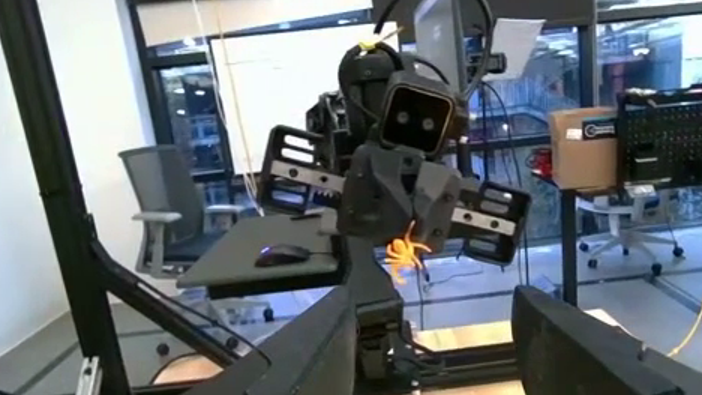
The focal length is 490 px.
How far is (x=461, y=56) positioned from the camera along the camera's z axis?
1.013 m

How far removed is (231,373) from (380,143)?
0.965 feet

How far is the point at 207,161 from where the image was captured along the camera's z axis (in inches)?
143.83

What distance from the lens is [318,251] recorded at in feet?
3.784

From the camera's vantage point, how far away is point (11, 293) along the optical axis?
3095mm

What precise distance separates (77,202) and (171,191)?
7.812 feet

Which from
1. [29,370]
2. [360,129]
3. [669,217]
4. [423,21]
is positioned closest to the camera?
[360,129]

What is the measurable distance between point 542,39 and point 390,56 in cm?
345.6

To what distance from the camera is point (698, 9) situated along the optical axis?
3365 mm

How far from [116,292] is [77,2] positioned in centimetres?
329.7

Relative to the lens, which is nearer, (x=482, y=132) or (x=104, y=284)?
(x=104, y=284)

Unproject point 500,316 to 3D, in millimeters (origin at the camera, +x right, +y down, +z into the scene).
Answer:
(857, 678, 2683)

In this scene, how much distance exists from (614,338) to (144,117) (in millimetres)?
3864

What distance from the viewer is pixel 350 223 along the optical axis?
1.038 ft

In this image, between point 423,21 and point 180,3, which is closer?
point 423,21

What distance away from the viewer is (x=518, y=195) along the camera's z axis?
345 mm

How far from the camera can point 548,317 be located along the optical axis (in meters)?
0.082

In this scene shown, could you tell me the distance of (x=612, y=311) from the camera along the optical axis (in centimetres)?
253.9

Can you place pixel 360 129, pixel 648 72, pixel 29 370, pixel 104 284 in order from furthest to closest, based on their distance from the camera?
pixel 648 72, pixel 29 370, pixel 104 284, pixel 360 129

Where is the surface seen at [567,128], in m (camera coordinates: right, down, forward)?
(1.012, -0.322, 2.192)

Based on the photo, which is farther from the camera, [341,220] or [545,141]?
[545,141]

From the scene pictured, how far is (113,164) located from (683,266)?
383.2cm

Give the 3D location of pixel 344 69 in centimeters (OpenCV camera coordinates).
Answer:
(-0.4, -10.4, 40.6)
